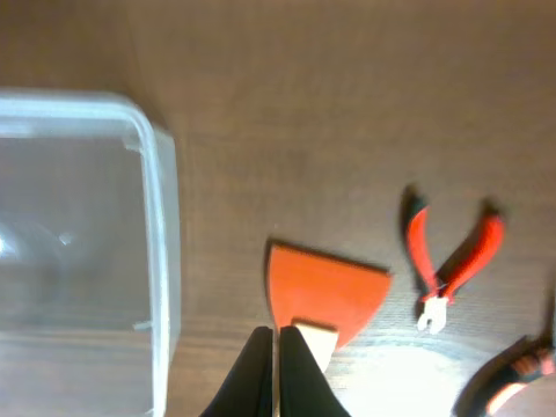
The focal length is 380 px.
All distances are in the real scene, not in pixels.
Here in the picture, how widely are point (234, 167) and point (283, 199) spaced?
4.4 cm

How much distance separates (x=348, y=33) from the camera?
0.892 feet

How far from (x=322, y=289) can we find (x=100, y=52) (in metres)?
0.241

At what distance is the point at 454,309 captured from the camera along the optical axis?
309 millimetres

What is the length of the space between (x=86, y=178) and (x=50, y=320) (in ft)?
0.394

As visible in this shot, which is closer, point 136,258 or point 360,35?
point 360,35

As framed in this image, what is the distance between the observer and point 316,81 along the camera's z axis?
0.276 meters

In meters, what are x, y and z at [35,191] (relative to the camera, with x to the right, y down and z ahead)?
(-0.185, -0.013, 0.282)

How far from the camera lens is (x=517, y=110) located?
28.5 centimetres

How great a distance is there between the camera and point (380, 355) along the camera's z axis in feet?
1.028

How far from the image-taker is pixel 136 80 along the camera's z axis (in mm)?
272

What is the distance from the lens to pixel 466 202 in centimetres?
29.5

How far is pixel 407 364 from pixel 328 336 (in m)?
0.080

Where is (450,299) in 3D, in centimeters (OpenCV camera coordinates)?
(13.6, 7.2, 29.9)

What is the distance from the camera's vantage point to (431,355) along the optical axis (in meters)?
0.315

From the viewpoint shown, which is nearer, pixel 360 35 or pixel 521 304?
pixel 360 35

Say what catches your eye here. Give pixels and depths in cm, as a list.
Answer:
- orange scraper [327, 289]: 29.4 cm
